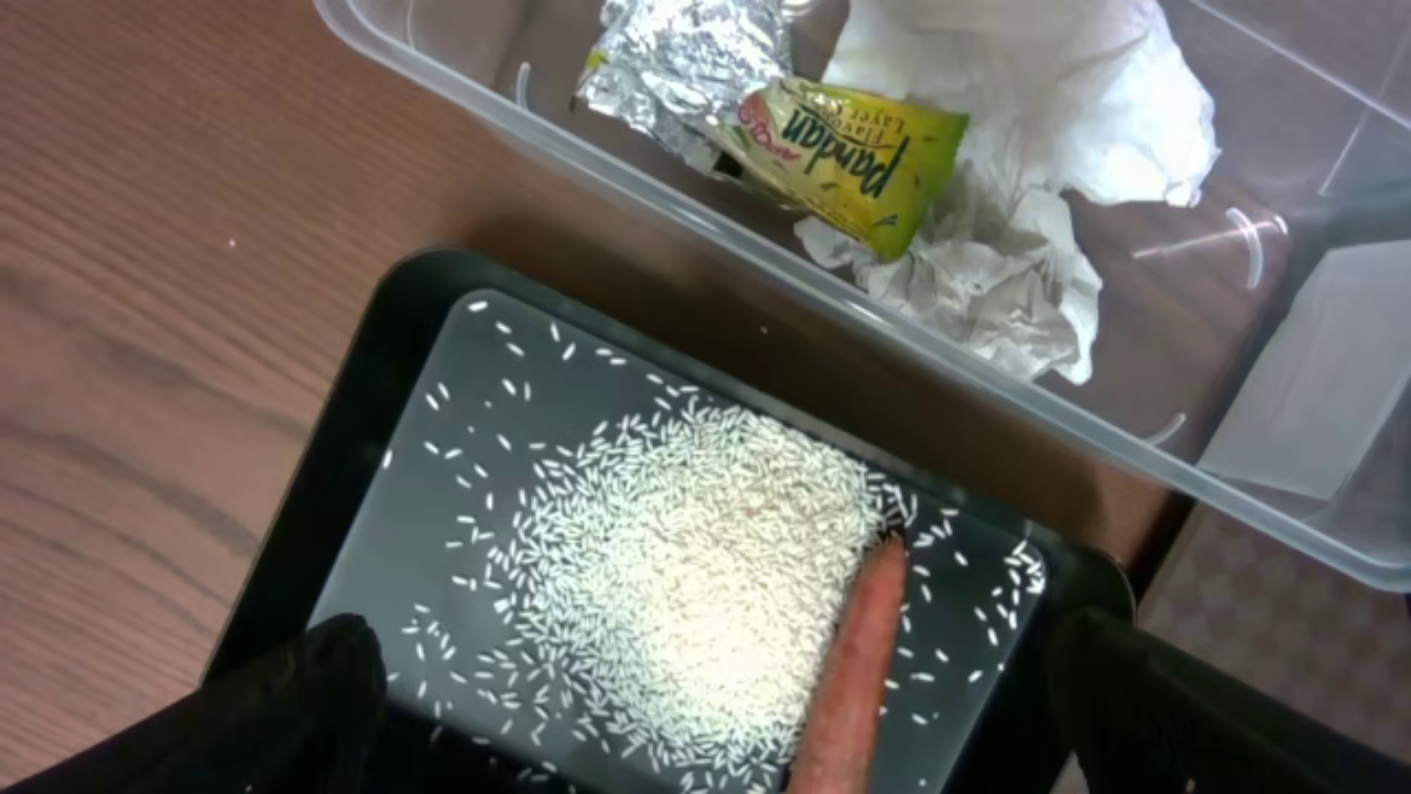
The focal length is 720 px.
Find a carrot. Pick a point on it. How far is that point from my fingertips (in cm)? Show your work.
Where the fingertips would meet: pixel (703, 651), depth ≈ 9.5 cm
Carrot: pixel (841, 739), depth ≈ 25.0 cm
Forward = object depth - fingertip depth = 25.0 - 9.5 = 15.5 cm
Right of the fingertips ≈ 4.7 cm
Down from the fingertips ≈ 8.6 cm
Total distance = sqrt(forward^2 + right^2 + down^2) = sqrt(15.5^2 + 4.7^2 + 8.6^2) = 18.3 cm
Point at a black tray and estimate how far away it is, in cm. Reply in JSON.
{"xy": [356, 559], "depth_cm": 26.4}
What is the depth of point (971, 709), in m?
0.273
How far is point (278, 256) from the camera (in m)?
0.262
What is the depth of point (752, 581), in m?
0.266
